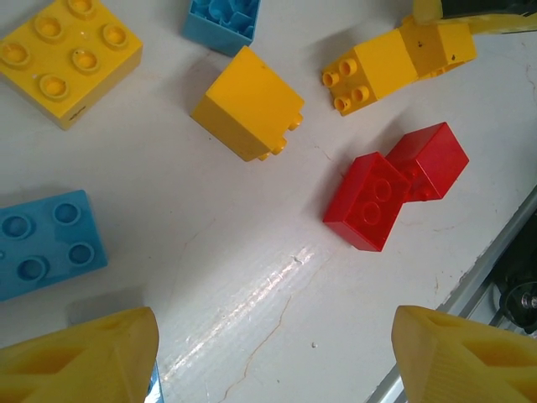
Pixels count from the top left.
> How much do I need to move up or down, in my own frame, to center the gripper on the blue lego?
Moving 0.2 inches up aligns it.
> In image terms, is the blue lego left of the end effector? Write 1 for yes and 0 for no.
1
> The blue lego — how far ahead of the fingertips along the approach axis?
The blue lego: 1.2 inches.
